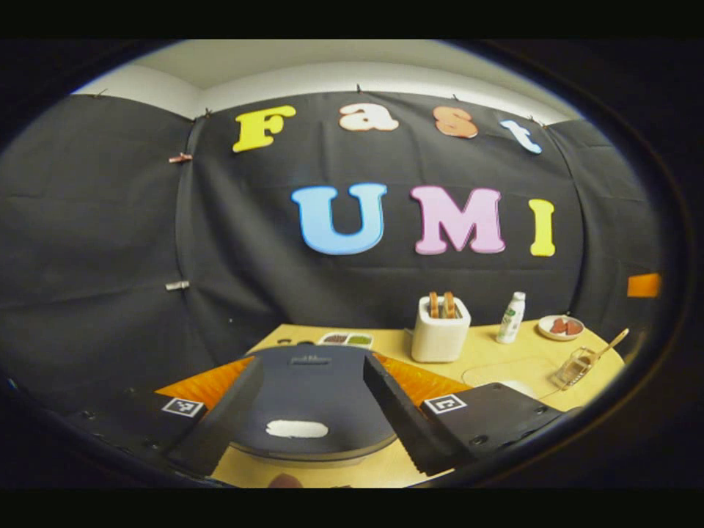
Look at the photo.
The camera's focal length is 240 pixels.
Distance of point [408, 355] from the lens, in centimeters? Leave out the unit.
63.0
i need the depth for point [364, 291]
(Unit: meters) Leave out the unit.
0.827
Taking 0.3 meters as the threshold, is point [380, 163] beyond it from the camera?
Yes.
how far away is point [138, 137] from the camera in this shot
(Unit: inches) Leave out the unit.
19.9
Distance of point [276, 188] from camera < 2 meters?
Yes.
